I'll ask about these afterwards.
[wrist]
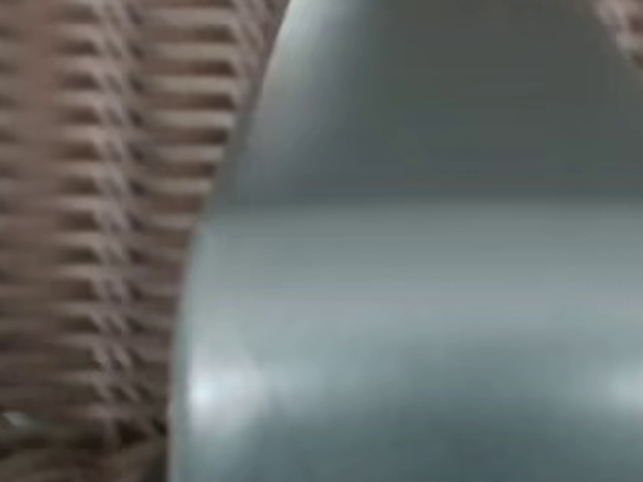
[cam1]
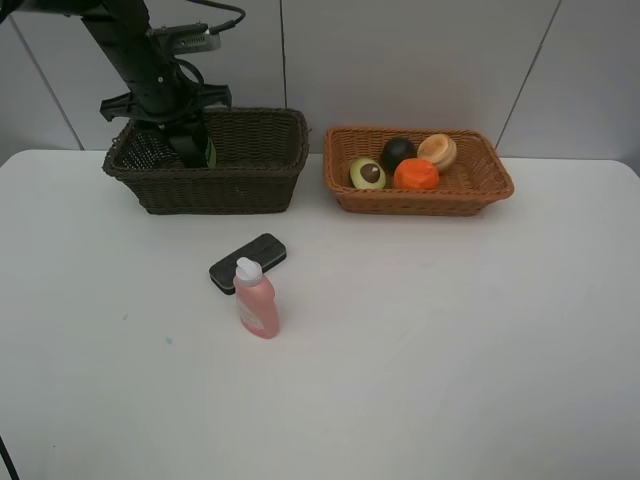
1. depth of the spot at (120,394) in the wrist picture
227mm
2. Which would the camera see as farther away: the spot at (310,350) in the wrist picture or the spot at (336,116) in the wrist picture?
the spot at (336,116) in the wrist picture
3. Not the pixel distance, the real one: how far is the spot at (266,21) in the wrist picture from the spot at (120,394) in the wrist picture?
66mm
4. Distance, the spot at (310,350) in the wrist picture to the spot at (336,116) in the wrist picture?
25mm
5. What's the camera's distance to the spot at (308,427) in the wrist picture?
75mm
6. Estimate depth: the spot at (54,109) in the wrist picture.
221mm
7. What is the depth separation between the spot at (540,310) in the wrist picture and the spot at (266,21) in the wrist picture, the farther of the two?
145mm
